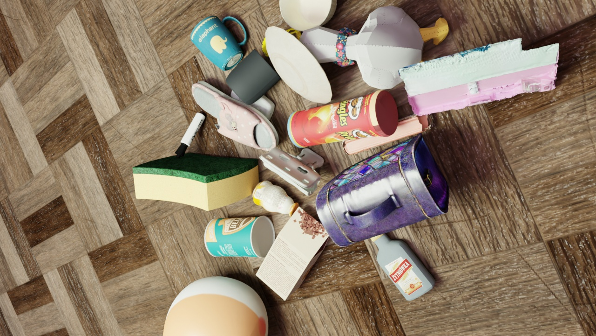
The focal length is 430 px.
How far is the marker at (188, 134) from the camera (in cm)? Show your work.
Opposite edges: (202, 113), (177, 156)
Physical size across the view ~ 12.6 cm
Apparent size = sqrt((202 - 177)**2 + (156 - 113)**2) = 50 px
Distance = focal length * physical size / apparent size = 430 * 12.6 / 50 = 108.4 cm
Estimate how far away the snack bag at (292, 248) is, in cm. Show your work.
Opposite edges: (315, 219), (269, 287)
Physical size across the view ~ 19.4 cm
Apparent size = sqrt((315 - 269)**2 + (287 - 219)**2) = 82 px
Distance = focal length * physical size / apparent size = 430 * 19.4 / 82 = 101.7 cm
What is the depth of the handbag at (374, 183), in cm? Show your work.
Opposite edges: (321, 223), (440, 171)
Physical size across the view ~ 23.8 cm
Apparent size = sqrt((440 - 321)**2 + (223 - 171)**2) = 130 px
Distance = focal length * physical size / apparent size = 430 * 23.8 / 130 = 78.7 cm
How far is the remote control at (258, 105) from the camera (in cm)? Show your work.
Opposite edges: (231, 90), (272, 115)
Physical size across the view ~ 11.1 cm
Apparent size = sqrt((272 - 231)**2 + (115 - 90)**2) = 48 px
Distance = focal length * physical size / apparent size = 430 * 11.1 / 48 = 99.4 cm
